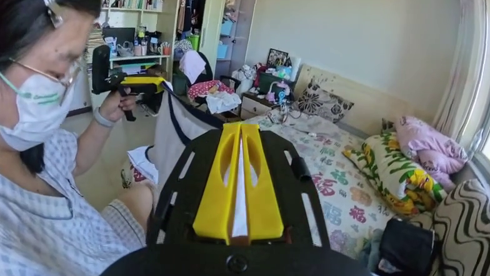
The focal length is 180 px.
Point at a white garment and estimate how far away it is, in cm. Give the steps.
Pixel: (190, 64)
Opposite edges: (183, 55), (199, 74)
Span in pixels = √((199 − 183)² + (74 − 55)²) = 25 px
Actual span ≈ 27.8 cm
Distance = focal length × actual span / span in pixels = 180 × 27.8 / 25 = 200.2 cm
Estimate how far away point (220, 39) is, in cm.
288.3
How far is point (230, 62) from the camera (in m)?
3.052
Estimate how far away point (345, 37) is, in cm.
178.4
